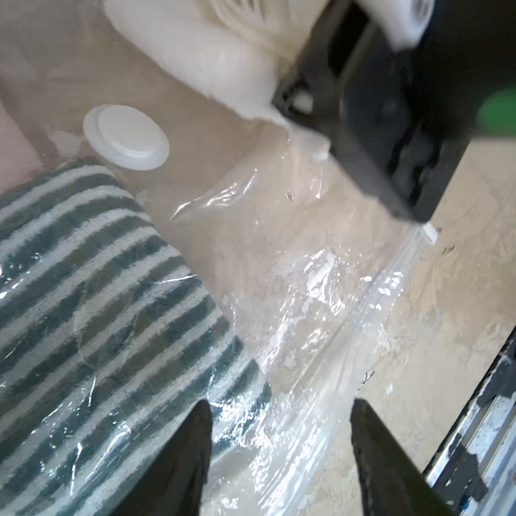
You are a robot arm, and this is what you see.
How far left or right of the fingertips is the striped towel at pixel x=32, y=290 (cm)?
13.0 cm to the left.
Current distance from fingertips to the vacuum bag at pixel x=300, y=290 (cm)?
15.2 cm.
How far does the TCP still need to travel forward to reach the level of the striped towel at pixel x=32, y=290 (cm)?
6.2 cm.
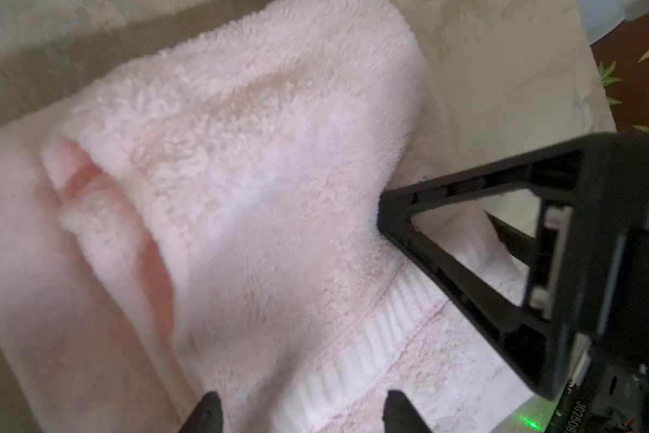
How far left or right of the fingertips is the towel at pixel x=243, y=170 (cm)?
1.9 cm to the left.
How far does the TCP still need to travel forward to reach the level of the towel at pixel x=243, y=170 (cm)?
3.5 cm.
